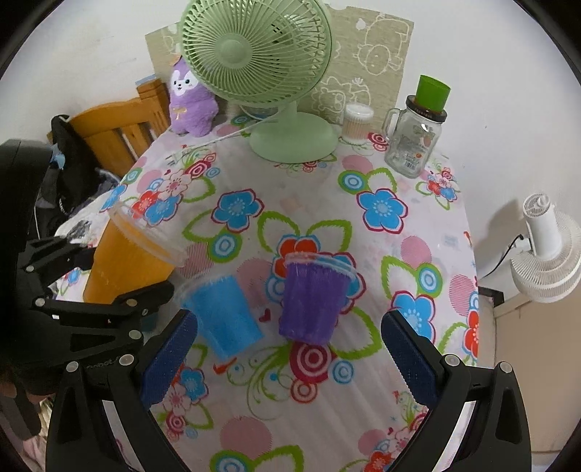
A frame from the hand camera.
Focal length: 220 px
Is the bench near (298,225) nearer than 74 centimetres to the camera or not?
Yes
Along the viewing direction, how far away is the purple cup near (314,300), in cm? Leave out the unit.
19.8
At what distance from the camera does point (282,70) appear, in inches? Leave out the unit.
8.0
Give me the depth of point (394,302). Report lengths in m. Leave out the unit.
0.252
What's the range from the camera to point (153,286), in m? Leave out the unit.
0.137
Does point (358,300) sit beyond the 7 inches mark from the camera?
Yes
